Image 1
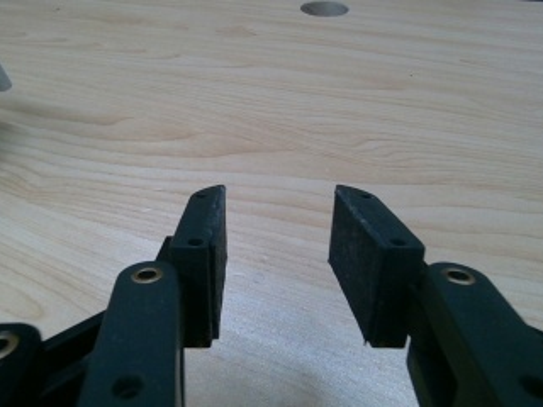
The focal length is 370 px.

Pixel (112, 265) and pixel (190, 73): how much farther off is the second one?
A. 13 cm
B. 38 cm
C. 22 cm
A
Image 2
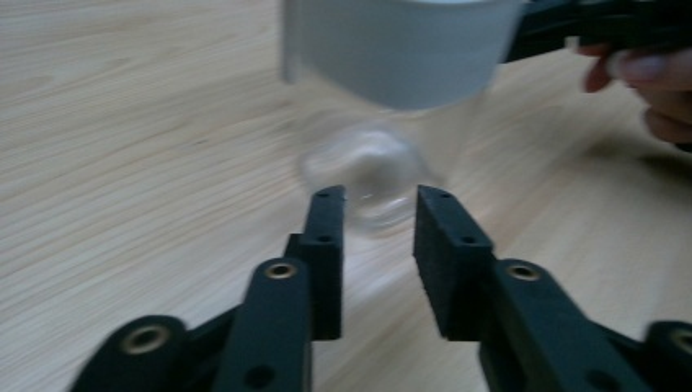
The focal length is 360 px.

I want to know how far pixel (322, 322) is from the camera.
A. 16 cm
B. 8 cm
B
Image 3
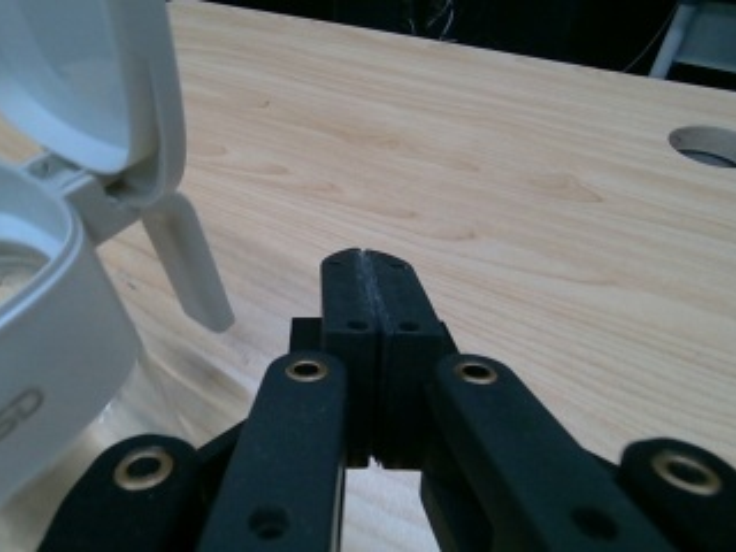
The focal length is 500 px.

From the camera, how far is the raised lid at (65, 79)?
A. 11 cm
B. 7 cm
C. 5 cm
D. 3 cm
A
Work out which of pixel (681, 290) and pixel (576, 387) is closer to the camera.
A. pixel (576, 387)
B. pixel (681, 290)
A
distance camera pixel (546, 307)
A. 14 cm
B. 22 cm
B
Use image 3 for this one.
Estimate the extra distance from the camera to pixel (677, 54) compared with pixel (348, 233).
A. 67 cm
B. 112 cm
B
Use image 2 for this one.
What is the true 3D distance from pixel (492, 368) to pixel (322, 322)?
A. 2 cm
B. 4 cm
B
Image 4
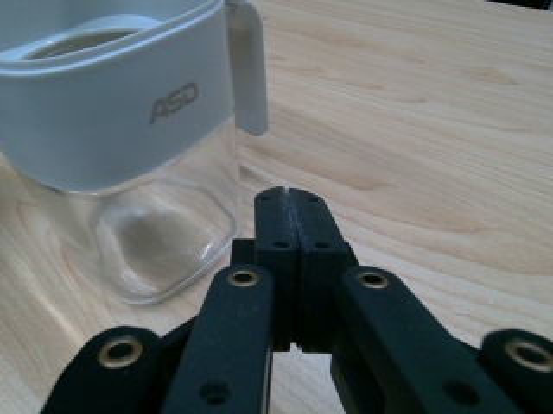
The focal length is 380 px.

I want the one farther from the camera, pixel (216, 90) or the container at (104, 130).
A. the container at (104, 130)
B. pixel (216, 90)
B
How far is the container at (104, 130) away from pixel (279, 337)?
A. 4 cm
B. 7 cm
B
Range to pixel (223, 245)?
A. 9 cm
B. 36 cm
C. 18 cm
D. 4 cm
C
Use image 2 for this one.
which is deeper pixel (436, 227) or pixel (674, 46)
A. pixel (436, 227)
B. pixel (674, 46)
B
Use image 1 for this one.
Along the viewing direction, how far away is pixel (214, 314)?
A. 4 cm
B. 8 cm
B
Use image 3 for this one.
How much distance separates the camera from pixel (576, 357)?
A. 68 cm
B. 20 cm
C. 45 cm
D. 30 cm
B
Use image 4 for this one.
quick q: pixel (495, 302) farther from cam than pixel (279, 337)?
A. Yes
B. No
A
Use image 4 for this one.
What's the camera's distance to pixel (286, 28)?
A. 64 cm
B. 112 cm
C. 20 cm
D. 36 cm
D
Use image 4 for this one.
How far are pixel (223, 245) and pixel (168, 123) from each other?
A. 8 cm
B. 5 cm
A
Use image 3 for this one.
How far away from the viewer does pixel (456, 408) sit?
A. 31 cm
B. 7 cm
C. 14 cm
B
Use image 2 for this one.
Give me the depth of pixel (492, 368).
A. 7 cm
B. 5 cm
A
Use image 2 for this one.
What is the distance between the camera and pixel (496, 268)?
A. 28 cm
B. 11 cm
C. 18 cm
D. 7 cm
D
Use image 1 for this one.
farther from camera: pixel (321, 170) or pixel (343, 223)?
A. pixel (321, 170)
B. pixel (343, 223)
A
